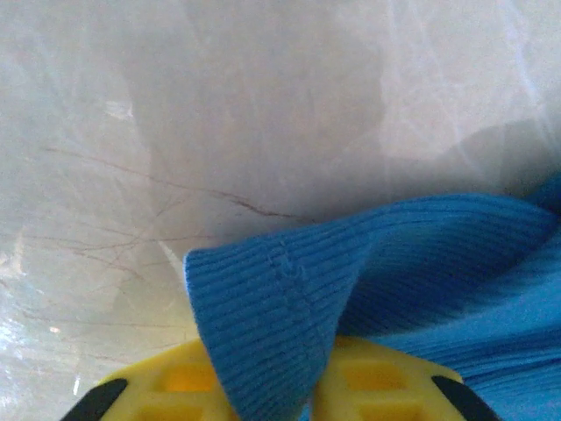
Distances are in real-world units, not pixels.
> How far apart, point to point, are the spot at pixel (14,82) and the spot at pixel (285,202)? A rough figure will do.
44 mm
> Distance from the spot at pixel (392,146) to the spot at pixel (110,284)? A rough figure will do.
65 mm
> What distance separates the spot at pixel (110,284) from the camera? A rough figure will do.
77 mm
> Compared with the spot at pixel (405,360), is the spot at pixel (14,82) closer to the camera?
yes
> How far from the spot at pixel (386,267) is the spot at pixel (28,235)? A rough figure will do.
71 mm
